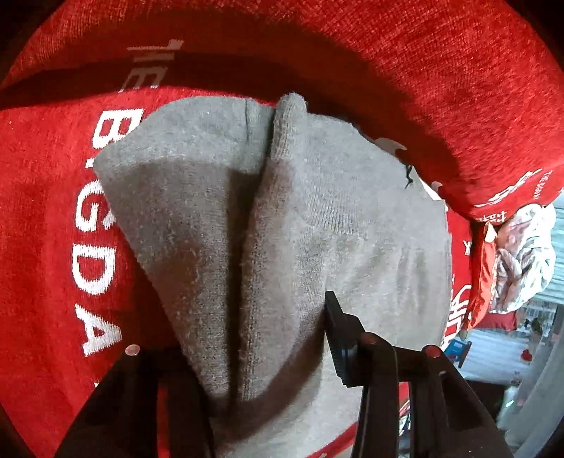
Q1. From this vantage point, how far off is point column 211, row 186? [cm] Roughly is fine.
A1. Roughly 8 centimetres from the viewpoint.

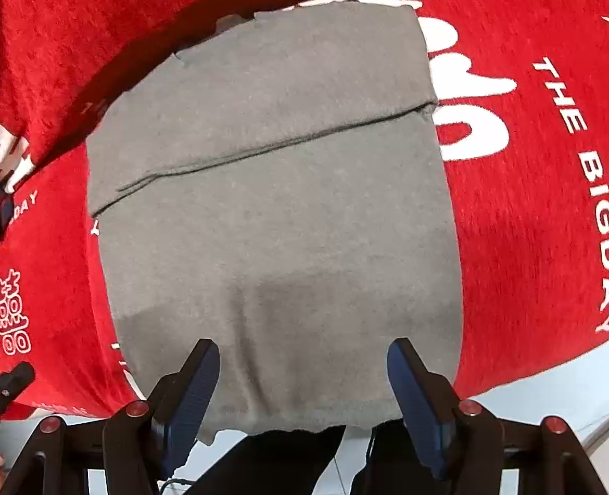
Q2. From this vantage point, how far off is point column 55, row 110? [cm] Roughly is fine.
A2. Roughly 35 centimetres from the viewpoint.

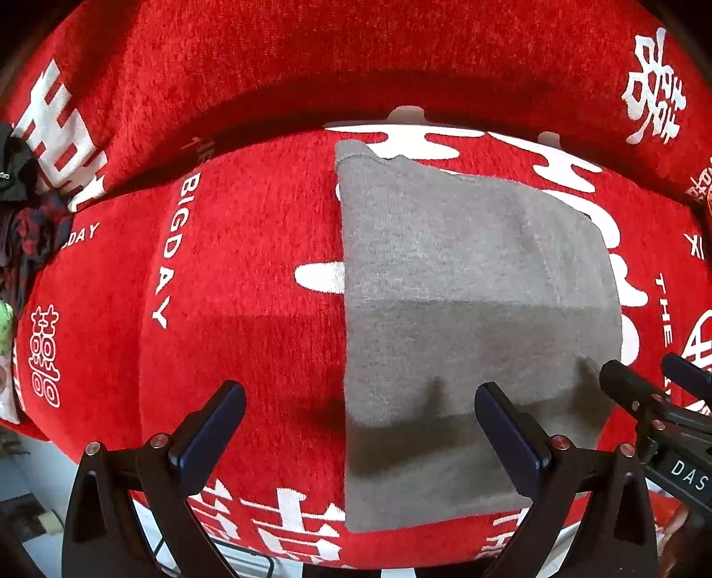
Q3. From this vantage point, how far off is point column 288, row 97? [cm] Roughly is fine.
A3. Roughly 21 centimetres from the viewpoint.

